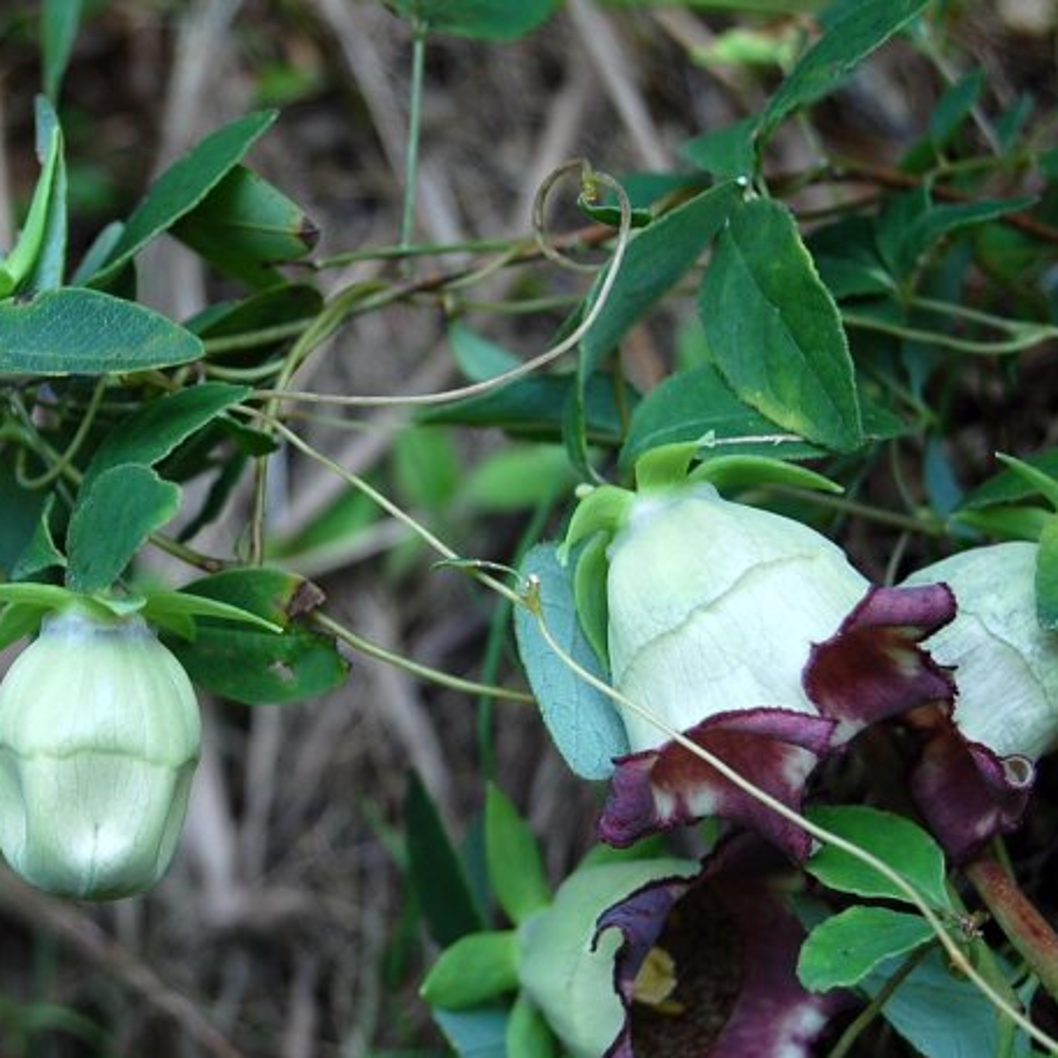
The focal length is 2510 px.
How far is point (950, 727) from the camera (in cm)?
24.8
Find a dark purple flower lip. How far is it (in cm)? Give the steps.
Location: (790, 738)
Edge pixels: (618, 845), (952, 613)
Size in pixels = √((952 − 618)² + (845 − 613)²) = 407 px
Real size ≈ 3.8 cm
Distance = focal length × real size ÷ size in pixels = 2510 × 3.8 ÷ 407 = 23.4 cm
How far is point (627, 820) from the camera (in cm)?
23.8
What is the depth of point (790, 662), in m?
0.23
